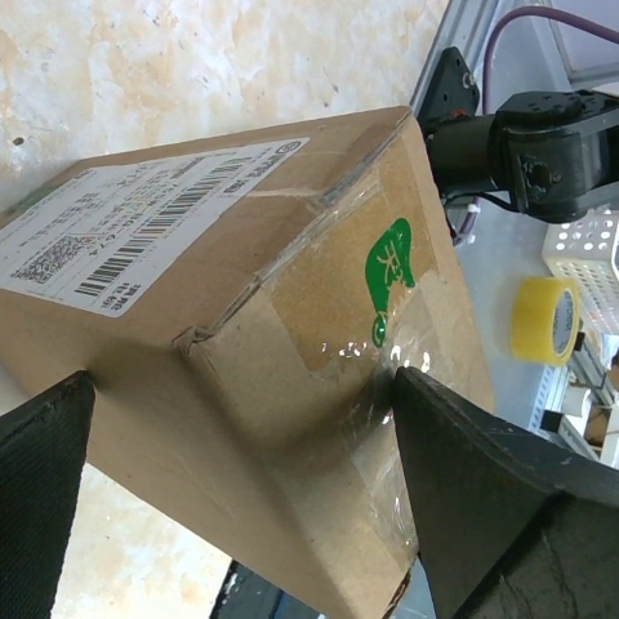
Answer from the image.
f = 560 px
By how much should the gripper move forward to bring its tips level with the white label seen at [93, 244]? 38 millimetres along the approach axis.
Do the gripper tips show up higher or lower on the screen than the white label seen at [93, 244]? In the photo, the gripper tips appear lower than the white label seen at [93, 244].
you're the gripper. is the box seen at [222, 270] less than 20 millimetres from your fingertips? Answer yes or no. No.
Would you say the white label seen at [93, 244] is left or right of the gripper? Left, that's it.
